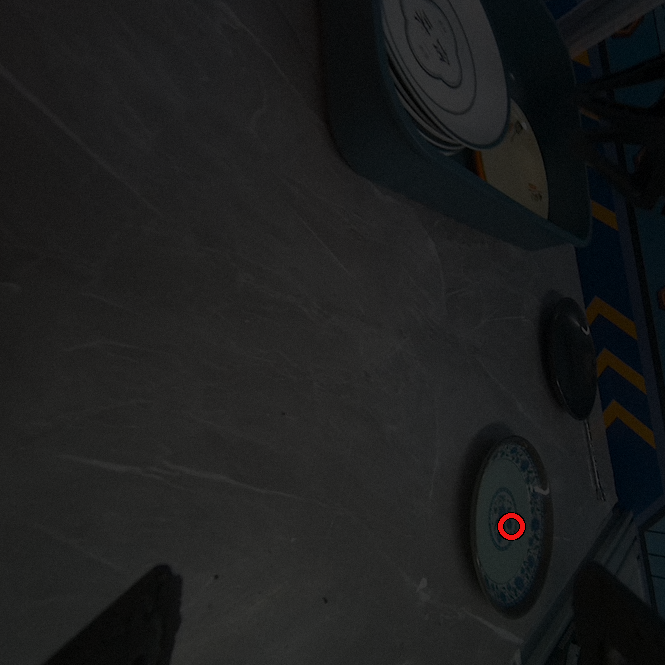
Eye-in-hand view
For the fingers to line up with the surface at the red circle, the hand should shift 0.138 m to the right.
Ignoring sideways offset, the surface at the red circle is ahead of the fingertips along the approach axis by 0.231 m.
